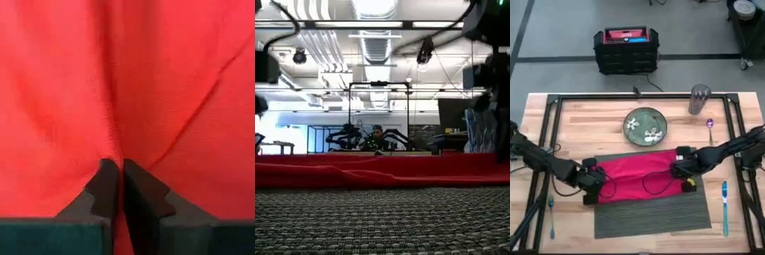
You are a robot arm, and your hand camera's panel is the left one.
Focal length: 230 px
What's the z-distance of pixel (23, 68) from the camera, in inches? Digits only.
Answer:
4.8
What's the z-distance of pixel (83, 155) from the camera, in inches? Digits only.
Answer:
4.5
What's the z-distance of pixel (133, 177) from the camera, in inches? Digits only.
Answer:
3.4
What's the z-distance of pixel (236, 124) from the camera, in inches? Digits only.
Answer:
5.0
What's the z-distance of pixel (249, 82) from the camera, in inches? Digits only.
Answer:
5.1
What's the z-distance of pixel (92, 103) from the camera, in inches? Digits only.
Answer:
4.6
